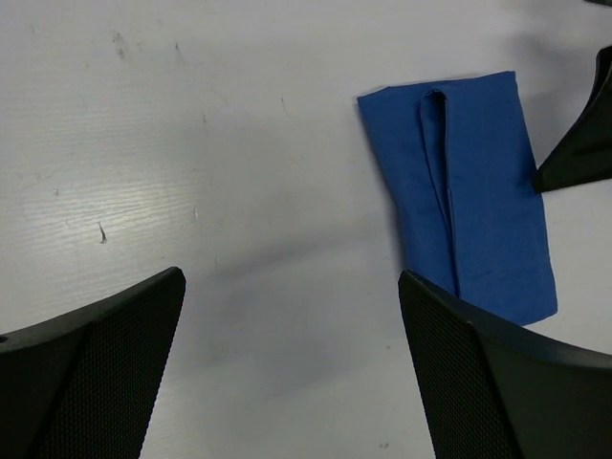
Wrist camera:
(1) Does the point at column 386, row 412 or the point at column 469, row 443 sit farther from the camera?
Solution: The point at column 386, row 412
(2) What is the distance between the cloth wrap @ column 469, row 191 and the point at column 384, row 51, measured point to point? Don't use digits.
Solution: One hundred forty-three millimetres
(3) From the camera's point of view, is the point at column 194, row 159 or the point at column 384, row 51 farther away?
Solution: The point at column 384, row 51
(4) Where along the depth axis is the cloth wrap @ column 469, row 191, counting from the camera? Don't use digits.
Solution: Three hundred ten millimetres
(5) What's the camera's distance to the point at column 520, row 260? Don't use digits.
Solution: Three hundred twenty-four millimetres
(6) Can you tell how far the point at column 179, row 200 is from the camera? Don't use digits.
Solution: Two hundred seventy millimetres
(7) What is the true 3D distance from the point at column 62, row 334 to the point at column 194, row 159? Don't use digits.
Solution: Two hundred ten millimetres
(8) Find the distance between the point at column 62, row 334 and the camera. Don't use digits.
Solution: Eighty millimetres
